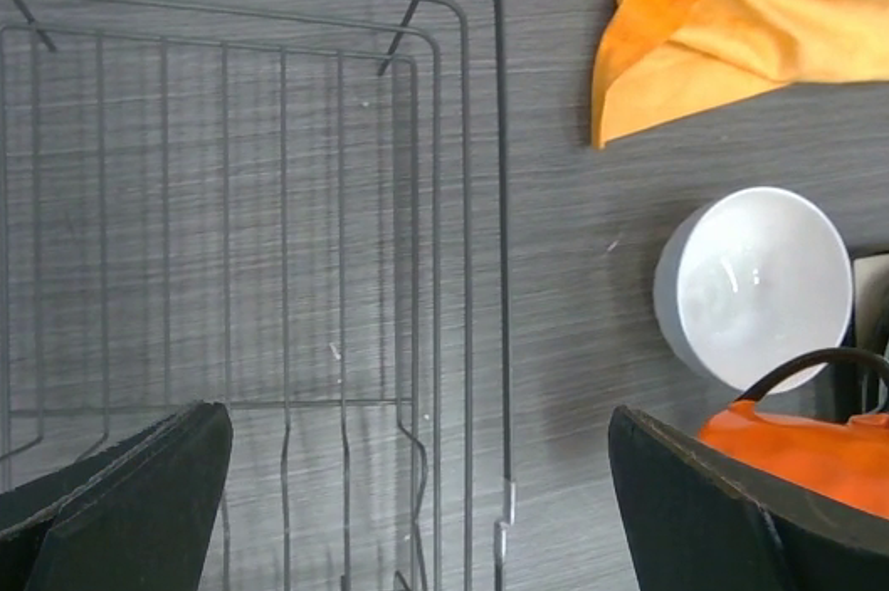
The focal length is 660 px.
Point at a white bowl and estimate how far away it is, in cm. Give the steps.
Location: (755, 284)
Edge pixels: (661, 327), (842, 241)
Apparent size = √((842 - 661)² + (327 - 241)²) = 200 px
True size ≈ 12.0 cm
Depth = focal length · true size / apparent size = 660 · 12.0 / 200 = 39.6 cm
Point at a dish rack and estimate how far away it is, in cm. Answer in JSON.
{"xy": [205, 173], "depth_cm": 36.2}
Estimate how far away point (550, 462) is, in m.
0.413
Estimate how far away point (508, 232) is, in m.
0.398
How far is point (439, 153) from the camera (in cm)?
38.5
